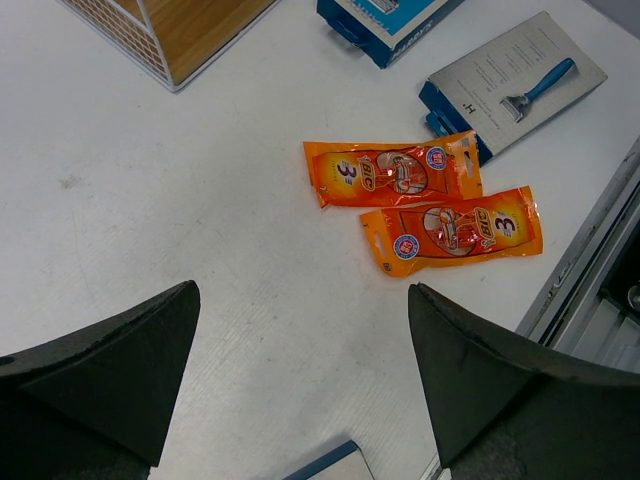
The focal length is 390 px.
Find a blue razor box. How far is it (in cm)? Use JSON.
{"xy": [383, 27], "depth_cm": 43.9}
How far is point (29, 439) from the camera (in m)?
0.063
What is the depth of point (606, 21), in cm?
52.0
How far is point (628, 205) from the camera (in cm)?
45.1
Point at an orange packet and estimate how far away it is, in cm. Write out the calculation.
Pixel: (443, 234)
Edges: (447, 202), (457, 264)
Apparent span = √((457 − 447)² + (264 − 202)²) = 63 px
Real span ≈ 6.4 cm
Depth = focal length × real span / apparent span = 390 × 6.4 / 63 = 39.6 cm
